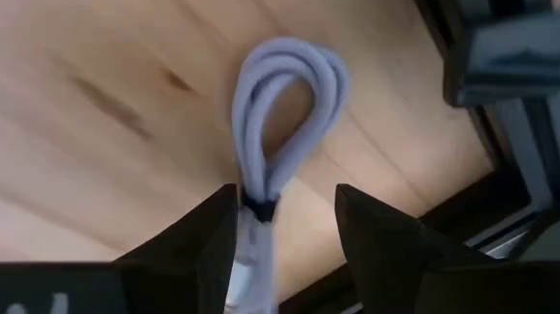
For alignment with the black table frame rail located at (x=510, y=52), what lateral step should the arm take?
4.6 centimeters right, more or less.
